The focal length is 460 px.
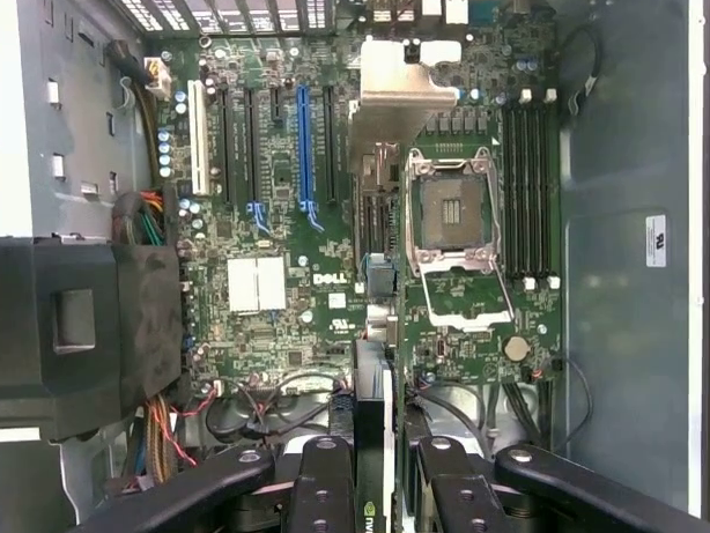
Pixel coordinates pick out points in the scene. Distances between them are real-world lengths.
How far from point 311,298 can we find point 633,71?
0.266m

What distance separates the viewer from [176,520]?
0.077m

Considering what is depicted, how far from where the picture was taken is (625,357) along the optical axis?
0.291m

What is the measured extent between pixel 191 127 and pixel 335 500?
325 millimetres

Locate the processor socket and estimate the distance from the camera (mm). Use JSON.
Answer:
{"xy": [453, 212], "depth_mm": 368}

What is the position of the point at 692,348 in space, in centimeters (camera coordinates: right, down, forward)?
(17.1, 4.2, 22.9)

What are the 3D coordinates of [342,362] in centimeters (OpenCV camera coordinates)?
(-1.0, 7.8, 36.9)

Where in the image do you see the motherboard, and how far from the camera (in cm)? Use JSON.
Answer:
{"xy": [273, 289], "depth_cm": 35.7}

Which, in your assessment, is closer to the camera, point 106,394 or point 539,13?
point 106,394

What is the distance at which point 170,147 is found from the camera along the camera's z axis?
0.354 meters

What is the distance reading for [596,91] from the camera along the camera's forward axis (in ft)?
1.054

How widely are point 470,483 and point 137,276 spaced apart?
0.787 ft

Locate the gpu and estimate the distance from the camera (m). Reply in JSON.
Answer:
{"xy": [371, 379], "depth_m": 0.140}

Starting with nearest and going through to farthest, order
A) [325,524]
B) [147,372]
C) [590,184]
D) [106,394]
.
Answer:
[325,524], [106,394], [147,372], [590,184]

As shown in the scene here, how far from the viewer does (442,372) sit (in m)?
0.374

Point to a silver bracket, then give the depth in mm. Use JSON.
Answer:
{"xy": [406, 86], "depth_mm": 109}

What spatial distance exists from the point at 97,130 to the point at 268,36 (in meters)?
0.153

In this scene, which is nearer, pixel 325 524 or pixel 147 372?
pixel 325 524

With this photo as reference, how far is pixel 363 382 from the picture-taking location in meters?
0.139

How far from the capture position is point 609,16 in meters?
0.298

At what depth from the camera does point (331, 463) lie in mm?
97
